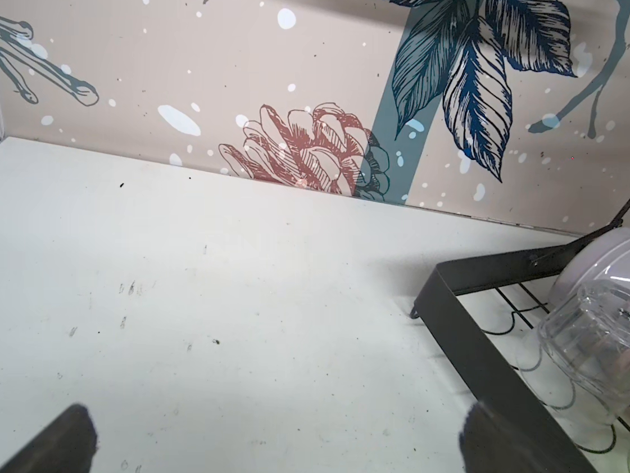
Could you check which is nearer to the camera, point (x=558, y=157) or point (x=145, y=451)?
Closer: point (x=145, y=451)
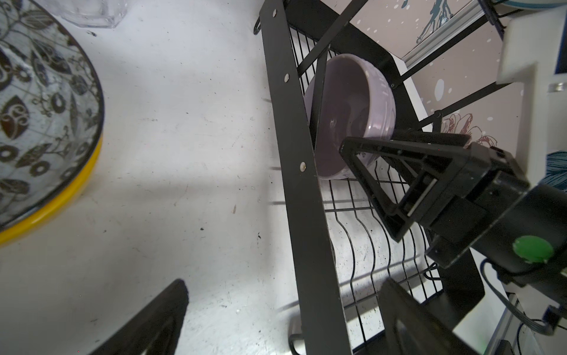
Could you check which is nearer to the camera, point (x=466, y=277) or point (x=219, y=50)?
Closer: point (x=219, y=50)
